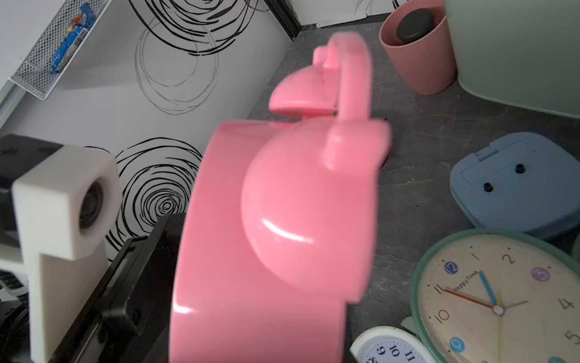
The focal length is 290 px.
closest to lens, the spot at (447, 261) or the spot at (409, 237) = spot at (447, 261)
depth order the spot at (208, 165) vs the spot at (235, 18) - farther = spot at (235, 18)
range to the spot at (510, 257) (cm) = 27.6
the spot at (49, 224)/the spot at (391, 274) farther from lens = spot at (391, 274)
